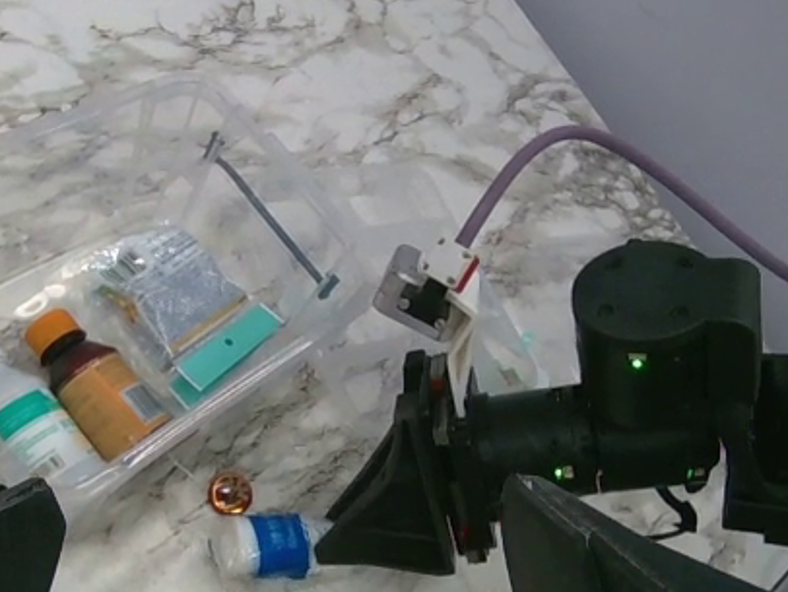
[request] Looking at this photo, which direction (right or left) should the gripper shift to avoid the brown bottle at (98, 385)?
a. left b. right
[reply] b.
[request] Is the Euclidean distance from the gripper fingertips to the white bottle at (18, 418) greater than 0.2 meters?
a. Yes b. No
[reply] a.
